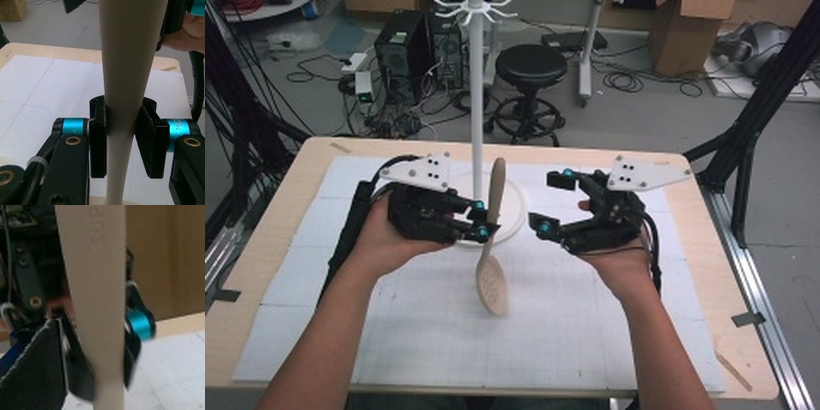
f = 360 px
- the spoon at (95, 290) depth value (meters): 0.13
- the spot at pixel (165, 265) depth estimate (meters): 2.02
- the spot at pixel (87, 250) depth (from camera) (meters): 0.12
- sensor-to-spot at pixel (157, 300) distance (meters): 2.09
